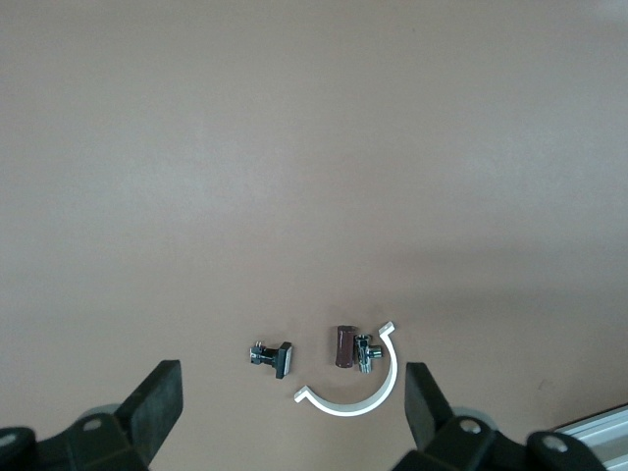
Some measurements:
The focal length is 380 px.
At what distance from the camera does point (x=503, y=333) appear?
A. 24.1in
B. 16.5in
A
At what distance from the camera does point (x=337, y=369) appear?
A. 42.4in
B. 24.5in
B
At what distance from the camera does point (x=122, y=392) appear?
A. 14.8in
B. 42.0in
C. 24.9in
C
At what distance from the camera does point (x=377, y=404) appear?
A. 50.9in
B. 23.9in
B
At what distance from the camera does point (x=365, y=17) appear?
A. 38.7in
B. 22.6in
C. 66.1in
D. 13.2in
B
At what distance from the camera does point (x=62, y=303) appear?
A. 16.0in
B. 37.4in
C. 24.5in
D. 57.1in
C
